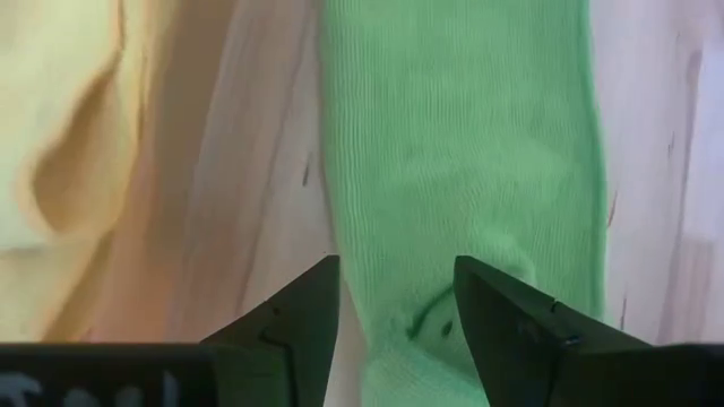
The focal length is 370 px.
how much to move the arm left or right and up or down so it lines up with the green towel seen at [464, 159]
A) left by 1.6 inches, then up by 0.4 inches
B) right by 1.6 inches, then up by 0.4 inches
B) right by 1.6 inches, then up by 0.4 inches
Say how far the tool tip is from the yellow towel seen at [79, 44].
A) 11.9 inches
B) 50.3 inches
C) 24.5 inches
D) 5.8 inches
D) 5.8 inches
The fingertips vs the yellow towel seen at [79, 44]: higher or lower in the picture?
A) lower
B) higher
A) lower
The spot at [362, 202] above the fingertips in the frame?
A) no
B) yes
B) yes
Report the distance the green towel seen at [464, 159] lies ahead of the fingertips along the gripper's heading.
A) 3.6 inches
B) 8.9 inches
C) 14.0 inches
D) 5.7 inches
A) 3.6 inches
